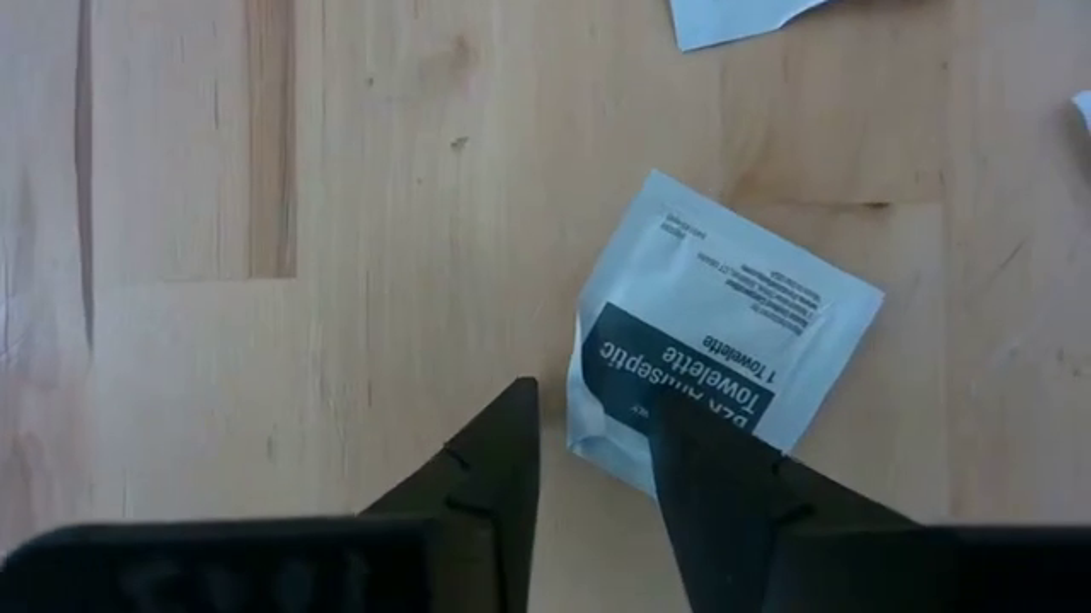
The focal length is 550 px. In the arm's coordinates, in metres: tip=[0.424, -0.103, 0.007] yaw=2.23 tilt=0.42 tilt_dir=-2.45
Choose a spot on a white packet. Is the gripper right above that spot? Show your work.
White packet: at (721, 315)
Spot straight below the gripper: (601, 407)
Error right in the image ≈ 0.021 m
Error up in the image ≈ 0.018 m
Image right, in the arm's axes = (cos(yaw), sin(yaw)) = (cos(2.23), sin(2.23)) = (-0.612, 0.790)
Image up, in the arm's axes = (-sin(yaw), cos(yaw)) = (-0.790, -0.612)
Move = error right × image right + error up × image up = 0.021 × (-0.612, 0.790) + 0.018 × (-0.790, -0.612) = (-0.027, 0.006) m
Target = tip + move = (0.424, -0.103) + (-0.027, 0.006) = (0.397, -0.097) m
Distance to move = √((-0.027)² + 0.006²) = 0.028 m
Lined up (within 0.02 m)? 0.028 ≥ 0.02, so no
